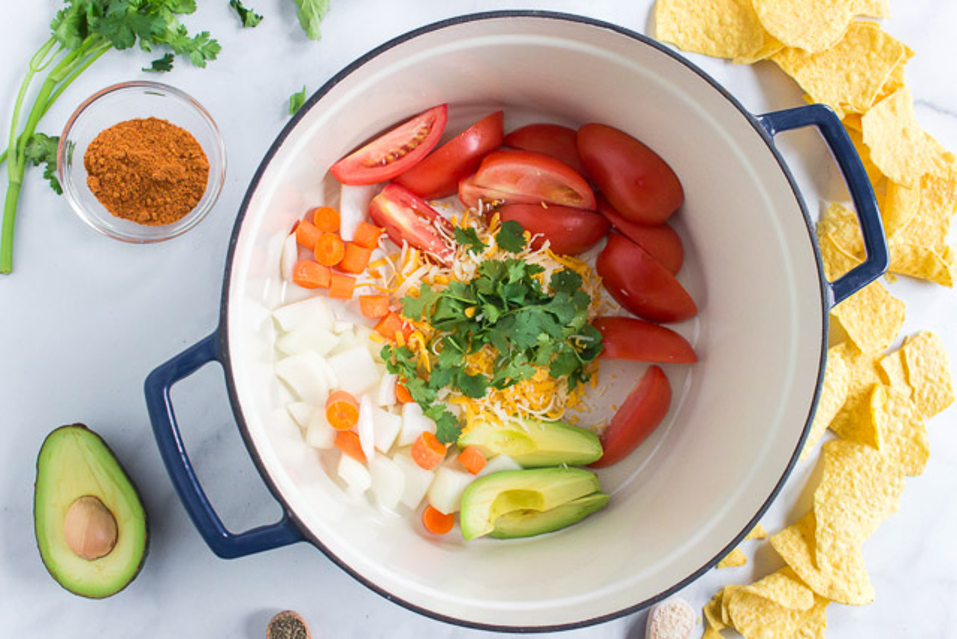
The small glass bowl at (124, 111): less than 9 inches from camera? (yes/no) No.
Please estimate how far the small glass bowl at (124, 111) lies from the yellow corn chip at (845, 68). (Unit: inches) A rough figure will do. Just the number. 15
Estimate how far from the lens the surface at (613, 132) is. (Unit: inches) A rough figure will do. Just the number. 21
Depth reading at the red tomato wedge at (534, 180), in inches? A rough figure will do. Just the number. 21
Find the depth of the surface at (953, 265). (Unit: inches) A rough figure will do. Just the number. 22
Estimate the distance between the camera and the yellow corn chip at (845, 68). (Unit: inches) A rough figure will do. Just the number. 22
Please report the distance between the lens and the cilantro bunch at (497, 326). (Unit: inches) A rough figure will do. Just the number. 21
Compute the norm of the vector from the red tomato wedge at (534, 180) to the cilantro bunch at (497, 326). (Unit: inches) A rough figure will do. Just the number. 3
